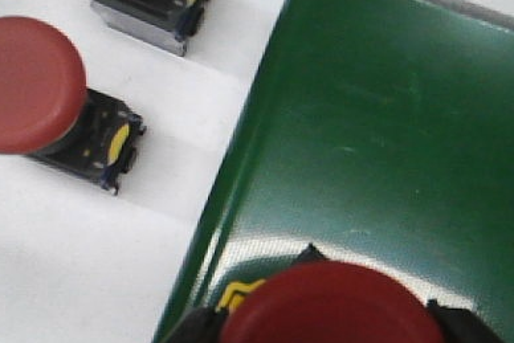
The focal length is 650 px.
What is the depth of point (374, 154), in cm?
18.1
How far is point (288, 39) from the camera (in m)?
0.19
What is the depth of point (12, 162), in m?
0.25
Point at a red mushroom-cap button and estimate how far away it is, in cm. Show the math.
Location: (12, 86)
Edges: (11, 17), (11, 152)
Span in pixels = 152 - 17 = 135 px
Actual span ~ 3.7 cm
Depth = focal length * actual span / span in pixels = 650 * 3.7 / 135 = 17.8 cm
